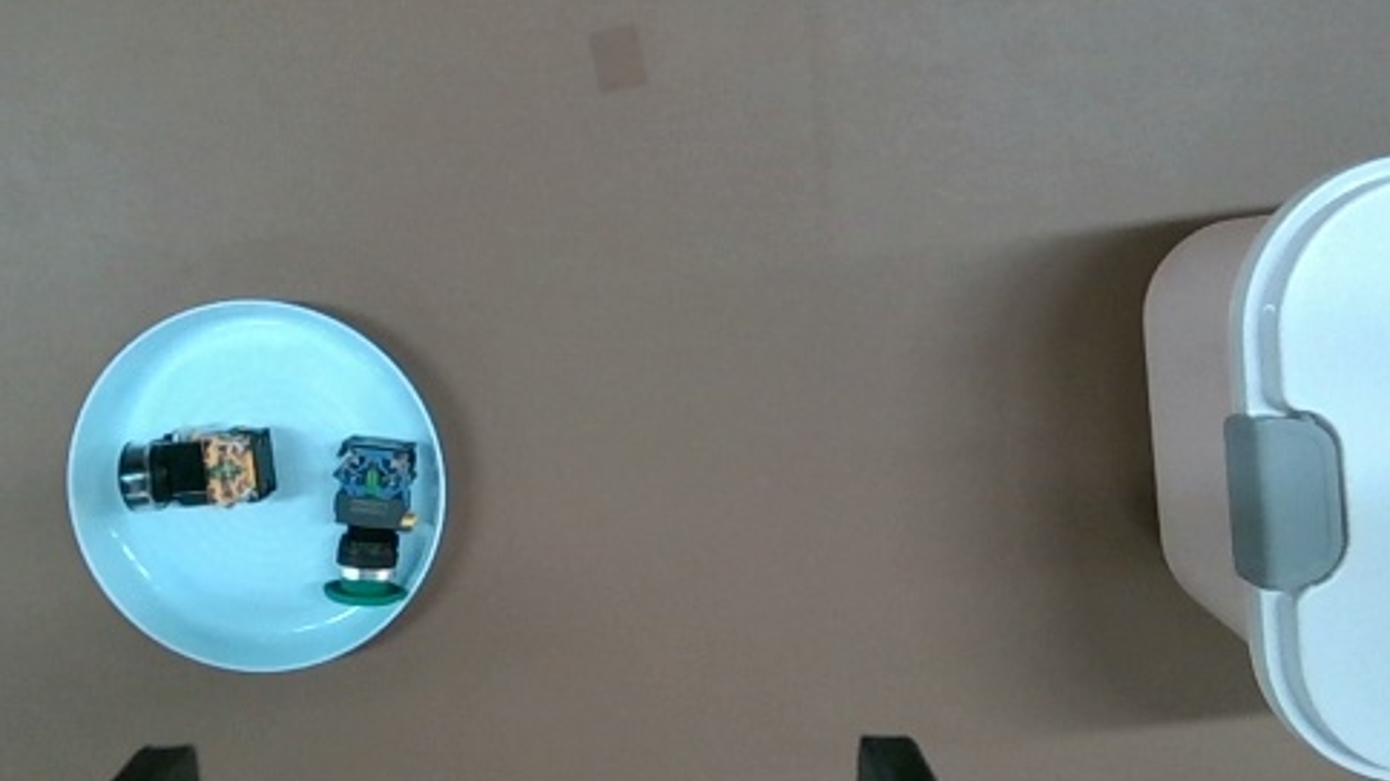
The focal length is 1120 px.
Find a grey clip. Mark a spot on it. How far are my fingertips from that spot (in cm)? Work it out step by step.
Where the fingertips would meet: at (536, 763), depth ≈ 16.4 cm
Grey clip: at (1285, 501), depth ≈ 40.4 cm
Ahead = object depth - fingertip depth = 40.4 - 16.4 = 24.0 cm
Right of the fingertips ≈ 25.9 cm
Down from the fingertips ≈ -0.4 cm
Straight-line distance = √(ahead² + right² + down²) = √(24.0² + 25.9² + (-0.4)²) = 35.3 cm
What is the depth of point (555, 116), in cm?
54.7
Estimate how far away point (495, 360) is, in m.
0.558
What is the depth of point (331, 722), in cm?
57.3
